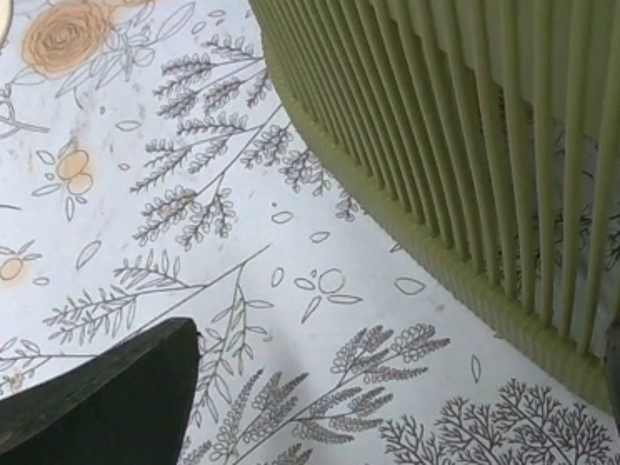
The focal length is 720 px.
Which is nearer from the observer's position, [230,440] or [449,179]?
[449,179]

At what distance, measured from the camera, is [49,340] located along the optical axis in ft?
0.797

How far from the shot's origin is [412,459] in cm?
18.9

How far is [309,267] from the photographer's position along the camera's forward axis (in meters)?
0.224

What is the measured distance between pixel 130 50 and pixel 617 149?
223mm

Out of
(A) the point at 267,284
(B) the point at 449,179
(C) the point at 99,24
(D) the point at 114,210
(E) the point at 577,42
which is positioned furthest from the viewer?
(C) the point at 99,24

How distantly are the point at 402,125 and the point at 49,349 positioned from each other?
0.144m

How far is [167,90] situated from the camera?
0.902ft

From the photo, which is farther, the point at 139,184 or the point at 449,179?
the point at 139,184

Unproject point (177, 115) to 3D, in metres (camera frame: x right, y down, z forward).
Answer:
(-0.046, -0.042, 0.268)

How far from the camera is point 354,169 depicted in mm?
221

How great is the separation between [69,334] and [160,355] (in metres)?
0.120

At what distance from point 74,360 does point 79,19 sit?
0.147 m

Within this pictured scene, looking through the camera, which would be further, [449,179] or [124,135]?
[124,135]

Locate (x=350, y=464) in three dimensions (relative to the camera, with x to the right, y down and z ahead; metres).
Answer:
(0.011, 0.063, 0.194)

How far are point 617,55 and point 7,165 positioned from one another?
0.244 metres

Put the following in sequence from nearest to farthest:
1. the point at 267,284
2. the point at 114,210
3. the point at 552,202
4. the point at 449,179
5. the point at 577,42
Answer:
the point at 577,42 → the point at 552,202 → the point at 449,179 → the point at 267,284 → the point at 114,210

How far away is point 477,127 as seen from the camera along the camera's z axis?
0.459 ft

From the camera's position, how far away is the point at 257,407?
20.9 cm

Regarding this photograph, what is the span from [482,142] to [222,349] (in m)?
0.112

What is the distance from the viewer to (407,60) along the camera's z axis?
141mm

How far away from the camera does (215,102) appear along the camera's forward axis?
0.265 m

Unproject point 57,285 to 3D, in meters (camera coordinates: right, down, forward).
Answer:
(-0.083, 0.018, 0.252)
